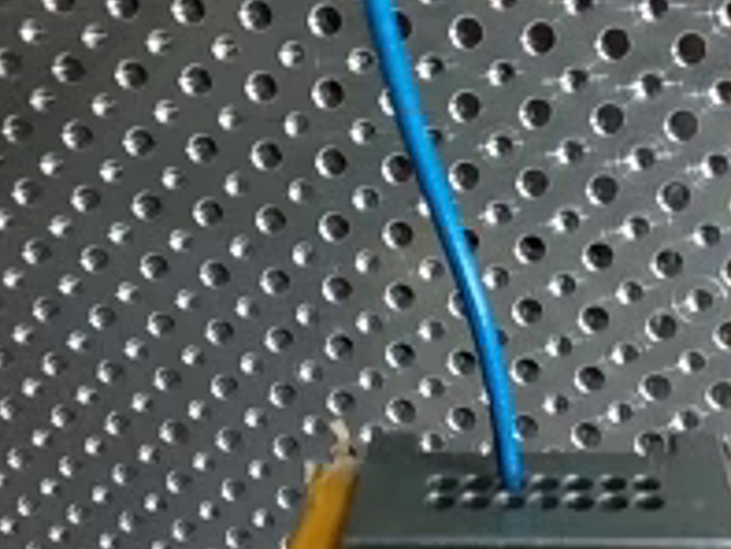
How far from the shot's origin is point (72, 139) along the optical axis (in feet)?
1.183

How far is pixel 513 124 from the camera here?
1.018 ft

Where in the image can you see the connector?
(547, 521)

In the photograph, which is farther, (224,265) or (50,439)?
(50,439)

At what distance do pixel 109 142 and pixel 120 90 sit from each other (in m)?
0.017

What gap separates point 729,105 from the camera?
0.289 metres

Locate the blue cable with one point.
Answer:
[432,150]

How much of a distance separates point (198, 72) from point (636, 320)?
0.147m

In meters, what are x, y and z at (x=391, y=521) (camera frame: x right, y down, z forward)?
(0.003, 0.025, 0.113)

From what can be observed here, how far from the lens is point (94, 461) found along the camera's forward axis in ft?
1.330

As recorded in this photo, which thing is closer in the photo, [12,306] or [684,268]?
[684,268]

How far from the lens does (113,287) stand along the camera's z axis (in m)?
0.375

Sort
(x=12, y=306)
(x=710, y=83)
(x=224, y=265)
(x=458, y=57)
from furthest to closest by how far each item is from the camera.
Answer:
(x=12, y=306) → (x=224, y=265) → (x=458, y=57) → (x=710, y=83)

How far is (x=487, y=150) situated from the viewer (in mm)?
316

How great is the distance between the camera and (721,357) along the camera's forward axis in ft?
1.033

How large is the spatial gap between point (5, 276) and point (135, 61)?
0.303ft

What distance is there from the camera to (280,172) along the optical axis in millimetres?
340

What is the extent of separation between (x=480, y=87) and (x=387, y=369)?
96 millimetres

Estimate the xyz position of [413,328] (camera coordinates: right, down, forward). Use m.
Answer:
(0.015, 0.016, 0.344)
